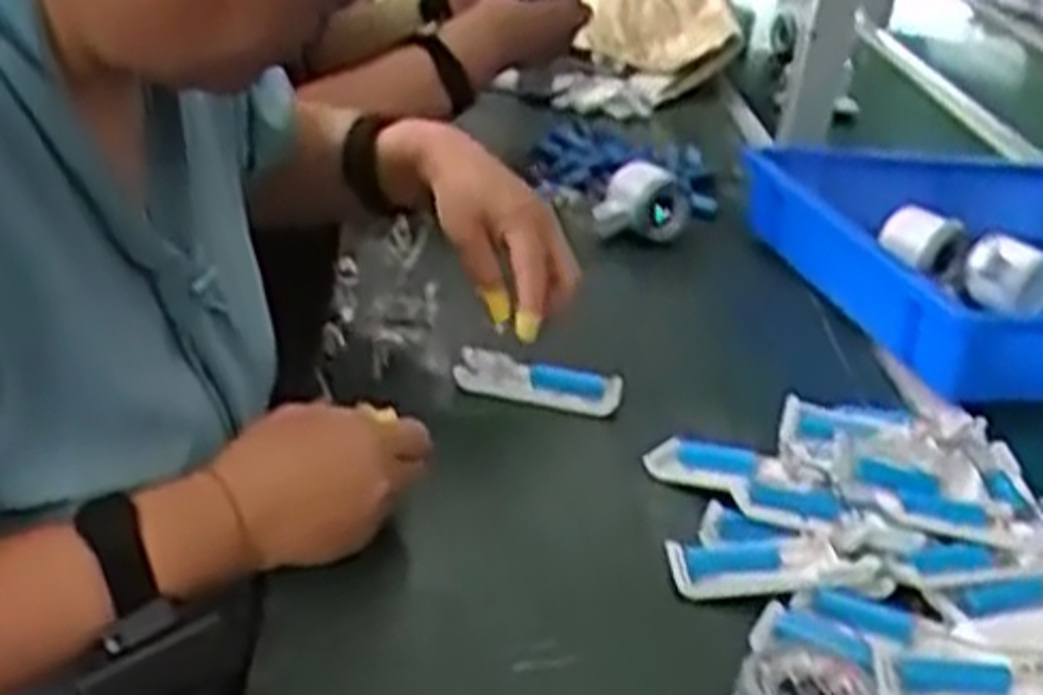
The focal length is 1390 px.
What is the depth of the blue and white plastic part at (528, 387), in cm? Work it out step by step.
Endpoints: (452, 366), (621, 399)
True size ≈ 11.7 cm
Apparent size = √((621 − 452)² + (399 − 366)²) = 172 px
Distance from the camera = focal length × true size / apparent size = 1390 × 11.7 / 172 = 94.6 cm
